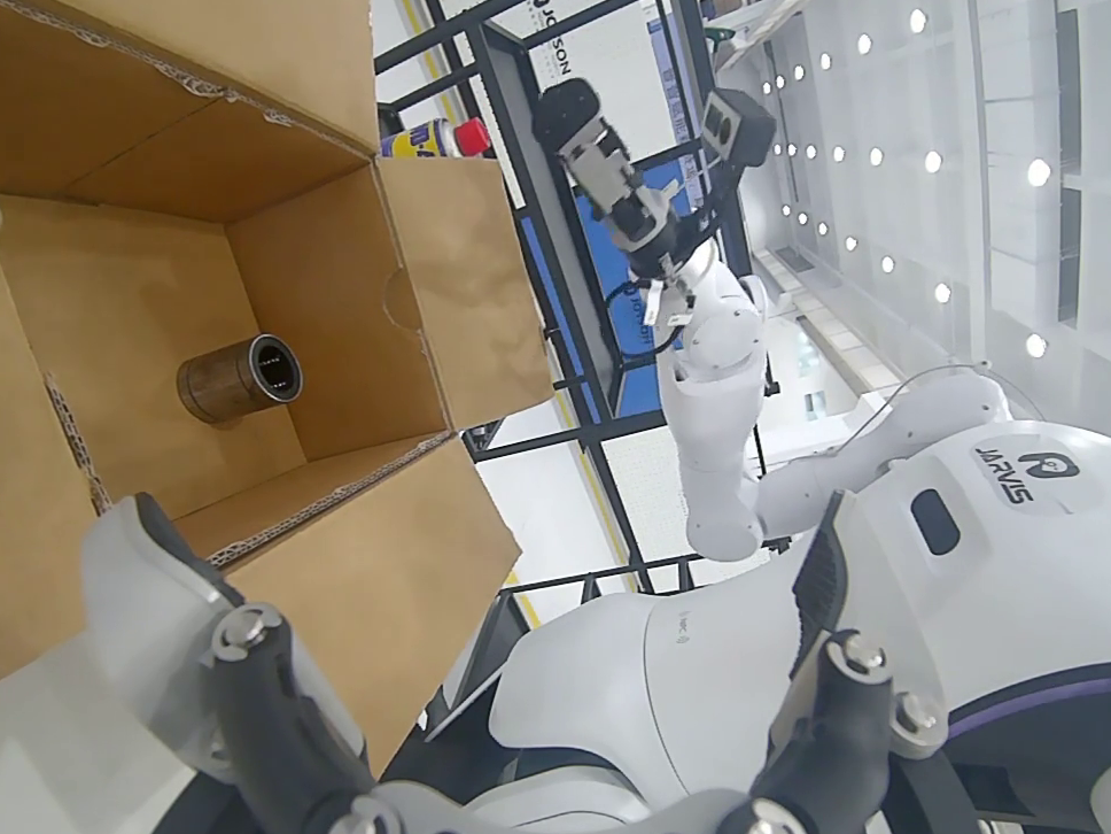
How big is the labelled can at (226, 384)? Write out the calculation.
Actual span ≈ 8.4 cm
Endpoints: (181, 400), (296, 360)
Span in pixels = √((296 − 181)² + (400 − 360)²) = 122 px
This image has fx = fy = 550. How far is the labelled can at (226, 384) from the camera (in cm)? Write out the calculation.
Distance from the camera = focal length × actual span / span in pixels = 550 × 8.4 / 122 = 37.9 cm
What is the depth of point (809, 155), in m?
5.799
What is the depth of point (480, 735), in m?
0.613
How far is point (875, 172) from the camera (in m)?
5.253
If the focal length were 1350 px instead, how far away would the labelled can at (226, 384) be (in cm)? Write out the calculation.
Distance from the camera = focal length × actual span / span in pixels = 1350 × 8.4 / 122 = 93.0 cm
